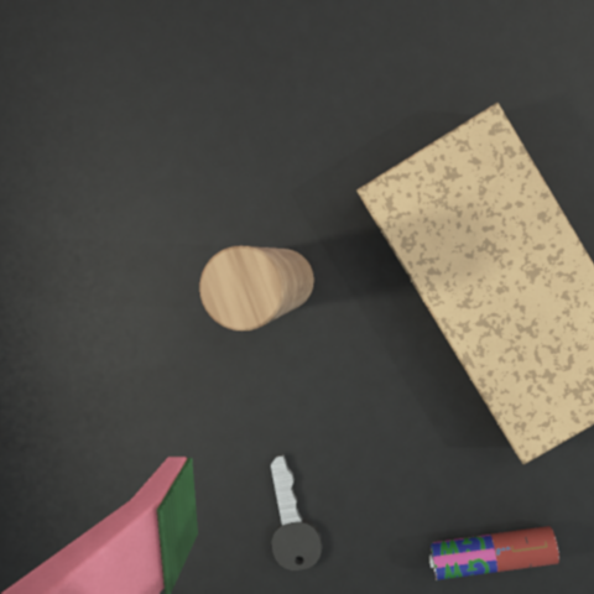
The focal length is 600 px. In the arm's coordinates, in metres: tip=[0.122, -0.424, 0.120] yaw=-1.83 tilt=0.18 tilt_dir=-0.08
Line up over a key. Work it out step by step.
Key: pixel (292, 525)
Where the gripper would land: (405, 394)
Offset right in the picture ~ -0.047 m
Offset up in the picture ~ -0.056 m
Picture right, in the arm's axes = (cos(yaw), sin(yaw)) = (cos(-1.83), sin(-1.83)) = (-0.256, -0.967)
Picture up, in the arm's axes = (-sin(yaw), cos(yaw)) = (0.967, -0.256)
Move = offset right * picture right + offset up * picture up = -0.047 * (-0.256, -0.967) + (-0.056) * (0.967, -0.256) = (-0.042, 0.060) m
New position = tip + move = (0.122, -0.424) + (-0.042, 0.060) = (0.080, -0.364) m
Distance to move = sqrt((-0.042)**2 + 0.060**2) = 0.073 m
Lined up already (within 0.02 m)? 0.073 >= 0.02, so no
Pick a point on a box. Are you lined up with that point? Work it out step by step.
Box: pixel (510, 285)
Where the gripper would land: (405, 394)
Offset right in the picture ~ 0.038 m
Offset up in the picture ~ 0.046 m
Picture right, in the arm's axes = (cos(yaw), sin(yaw)) = (cos(-1.83), sin(-1.83)) = (-0.256, -0.967)
Picture up, in the arm's axes = (-sin(yaw), cos(yaw)) = (0.967, -0.256)
Move = offset right * picture right + offset up * picture up = 0.038 * (-0.256, -0.967) + 0.046 * (0.967, -0.256) = (0.035, -0.049) m
New position = tip + move = (0.122, -0.424) + (0.035, -0.049) = (0.157, -0.473) m
Distance to move = sqrt(0.035**2 + (-0.049)**2) = 0.060 m
Lined up (within 0.02 m)? 0.060 >= 0.02, so no
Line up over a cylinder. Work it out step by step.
Cylinder: pixel (254, 285)
Where the gripper would land: (405, 394)
Offset right in the picture ~ -0.047 m
Offset up in the picture ~ 0.049 m
Picture right, in the arm's axes = (cos(yaw), sin(yaw)) = (cos(-1.83), sin(-1.83)) = (-0.256, -0.967)
Picture up, in the arm's axes = (-sin(yaw), cos(yaw)) = (0.967, -0.256)
Move = offset right * picture right + offset up * picture up = -0.047 * (-0.256, -0.967) + 0.049 * (0.967, -0.256) = (0.059, 0.033) m
New position = tip + move = (0.122, -0.424) + (0.059, 0.033) = (0.181, -0.391) m
Distance to move = sqrt(0.059**2 + 0.033**2) = 0.068 m
Lined up already (within 0.02 m)? 0.068 >= 0.02, so no
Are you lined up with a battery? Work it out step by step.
Battery: pixel (494, 552)
Where the gripper would land: (405, 394)
Offset right in the picture ~ 0.036 m
Offset up in the picture ~ -0.061 m
Picture right, in the arm's axes = (cos(yaw), sin(yaw)) = (cos(-1.83), sin(-1.83)) = (-0.256, -0.967)
Picture up, in the arm's axes = (-sin(yaw), cos(yaw)) = (0.967, -0.256)
Move = offset right * picture right + offset up * picture up = 0.036 * (-0.256, -0.967) + (-0.061) * (0.967, -0.256) = (-0.068, -0.019) m
New position = tip + move = (0.122, -0.424) + (-0.068, -0.019) = (0.054, -0.443) m
Distance to move = sqrt((-0.068)**2 + (-0.019)**2) = 0.071 m
Lined up (within 0.02 m)? 0.071 >= 0.02, so no
